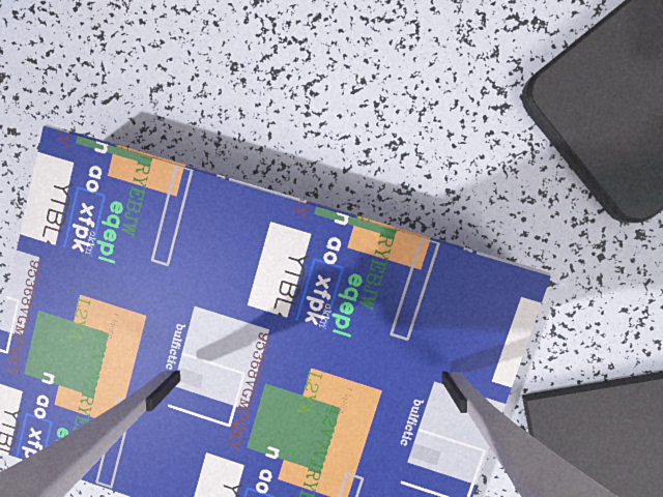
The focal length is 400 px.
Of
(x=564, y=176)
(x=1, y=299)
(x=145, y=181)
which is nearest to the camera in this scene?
(x=145, y=181)

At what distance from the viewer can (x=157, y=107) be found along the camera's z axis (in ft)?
0.613

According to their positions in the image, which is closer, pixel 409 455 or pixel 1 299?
pixel 409 455

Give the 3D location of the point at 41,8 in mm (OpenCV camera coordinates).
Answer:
(-135, -111, 187)

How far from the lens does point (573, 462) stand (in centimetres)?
17.9

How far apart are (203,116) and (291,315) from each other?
102 mm

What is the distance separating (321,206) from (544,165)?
102mm

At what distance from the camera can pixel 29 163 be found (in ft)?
0.636

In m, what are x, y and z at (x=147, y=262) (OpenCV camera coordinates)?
(-0.071, 0.005, 0.156)

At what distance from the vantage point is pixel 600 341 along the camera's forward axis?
180mm

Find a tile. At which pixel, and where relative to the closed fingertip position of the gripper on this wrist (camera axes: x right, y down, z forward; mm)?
(605, 431), offset (128, 34, 30)

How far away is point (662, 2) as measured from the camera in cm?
15.9

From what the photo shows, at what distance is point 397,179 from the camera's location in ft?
0.594

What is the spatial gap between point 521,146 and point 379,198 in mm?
65

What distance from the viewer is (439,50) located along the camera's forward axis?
175mm

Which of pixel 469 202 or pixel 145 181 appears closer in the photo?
pixel 145 181

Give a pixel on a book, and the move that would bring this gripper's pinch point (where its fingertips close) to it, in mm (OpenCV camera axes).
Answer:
(250, 332), offset (-24, -14, 9)

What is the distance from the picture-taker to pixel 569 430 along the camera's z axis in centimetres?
17.8

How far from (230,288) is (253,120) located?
7.9 cm
